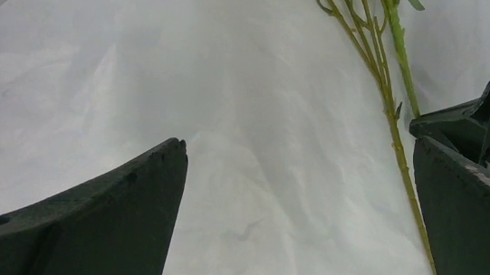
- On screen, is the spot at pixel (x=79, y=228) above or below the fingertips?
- In the photo, the spot at pixel (x=79, y=228) is below the fingertips.
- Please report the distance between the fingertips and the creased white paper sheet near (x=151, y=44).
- About 6.2 inches from the creased white paper sheet near (x=151, y=44).
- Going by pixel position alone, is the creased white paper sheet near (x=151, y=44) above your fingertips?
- Yes.
